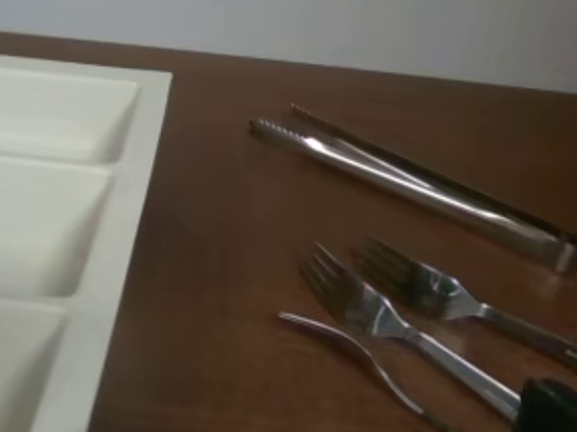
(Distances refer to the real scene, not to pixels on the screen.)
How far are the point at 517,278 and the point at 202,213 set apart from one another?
18.7cm

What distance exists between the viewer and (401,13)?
59.6 centimetres

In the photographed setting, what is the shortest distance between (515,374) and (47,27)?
0.48 meters

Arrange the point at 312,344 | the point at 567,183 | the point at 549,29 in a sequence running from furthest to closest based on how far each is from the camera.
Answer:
the point at 549,29, the point at 567,183, the point at 312,344

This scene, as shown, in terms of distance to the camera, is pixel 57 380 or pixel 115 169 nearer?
pixel 57 380

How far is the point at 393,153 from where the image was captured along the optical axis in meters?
0.48

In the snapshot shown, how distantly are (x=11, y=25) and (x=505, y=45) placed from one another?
0.46 metres

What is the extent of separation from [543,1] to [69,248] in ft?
1.56

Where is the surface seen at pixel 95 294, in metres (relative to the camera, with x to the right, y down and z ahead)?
(-0.077, 0.031, 0.255)

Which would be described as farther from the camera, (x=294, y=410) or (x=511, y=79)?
(x=511, y=79)

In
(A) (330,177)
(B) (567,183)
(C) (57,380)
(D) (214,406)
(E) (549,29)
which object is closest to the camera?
(C) (57,380)

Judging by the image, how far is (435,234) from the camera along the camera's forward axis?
423 millimetres

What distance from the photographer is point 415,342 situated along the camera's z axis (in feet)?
1.11

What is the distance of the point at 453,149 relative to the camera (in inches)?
20.45

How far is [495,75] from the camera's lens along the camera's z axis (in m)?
0.64

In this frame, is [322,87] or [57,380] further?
[322,87]

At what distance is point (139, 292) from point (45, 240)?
61 millimetres

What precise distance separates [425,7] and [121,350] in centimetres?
43.4

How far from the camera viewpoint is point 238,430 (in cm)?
28.0

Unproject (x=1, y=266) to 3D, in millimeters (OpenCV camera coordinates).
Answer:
(-149, 27, 324)

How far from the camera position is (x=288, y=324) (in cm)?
33.5

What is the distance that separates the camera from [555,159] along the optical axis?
1.752 ft

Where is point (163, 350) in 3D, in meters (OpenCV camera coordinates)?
(-0.059, 0.063, 0.306)
